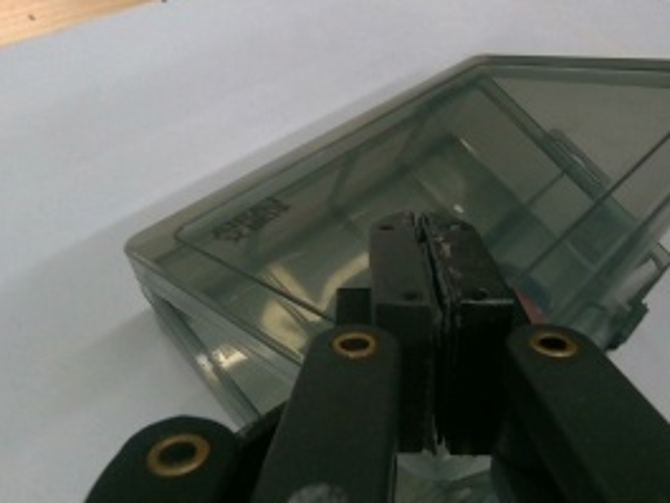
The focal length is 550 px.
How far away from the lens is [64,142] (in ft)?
0.806

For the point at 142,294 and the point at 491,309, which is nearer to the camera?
the point at 491,309

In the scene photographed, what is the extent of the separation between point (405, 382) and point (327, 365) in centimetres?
1.5

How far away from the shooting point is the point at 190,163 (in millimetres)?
256

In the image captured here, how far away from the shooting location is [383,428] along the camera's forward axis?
0.060m

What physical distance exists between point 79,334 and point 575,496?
19.7cm

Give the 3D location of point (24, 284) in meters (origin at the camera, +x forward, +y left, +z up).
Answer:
(0.213, 0.118, -0.013)

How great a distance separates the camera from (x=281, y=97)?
28.9 centimetres

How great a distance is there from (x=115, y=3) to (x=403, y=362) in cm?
31.8

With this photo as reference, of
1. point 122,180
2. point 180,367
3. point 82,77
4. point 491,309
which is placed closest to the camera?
point 491,309

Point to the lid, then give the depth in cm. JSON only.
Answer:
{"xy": [484, 165], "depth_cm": 29.8}

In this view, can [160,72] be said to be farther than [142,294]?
Yes

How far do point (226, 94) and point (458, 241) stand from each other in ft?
0.686

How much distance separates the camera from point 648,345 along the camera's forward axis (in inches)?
10.73

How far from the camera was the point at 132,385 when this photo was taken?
8.09 inches

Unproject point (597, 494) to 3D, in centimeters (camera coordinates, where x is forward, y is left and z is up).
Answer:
(4.9, -2.4, -2.2)

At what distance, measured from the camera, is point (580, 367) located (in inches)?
2.69

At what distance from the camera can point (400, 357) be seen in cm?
7.5
